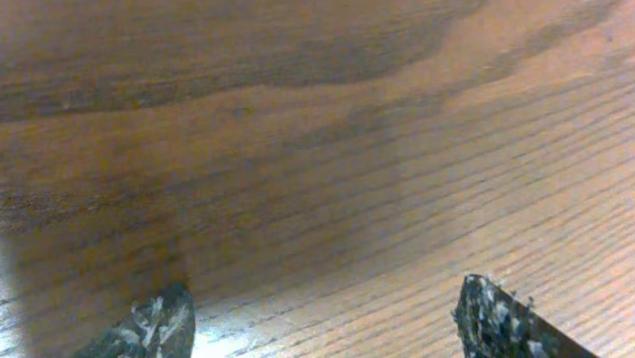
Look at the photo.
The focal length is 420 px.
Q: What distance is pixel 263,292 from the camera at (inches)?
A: 4.1
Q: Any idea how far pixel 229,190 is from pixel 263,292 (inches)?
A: 1.1
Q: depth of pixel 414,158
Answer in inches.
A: 4.5
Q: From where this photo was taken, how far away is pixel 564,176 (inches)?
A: 5.4
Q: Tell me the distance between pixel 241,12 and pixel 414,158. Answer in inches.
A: 2.2
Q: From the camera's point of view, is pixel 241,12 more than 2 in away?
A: Yep
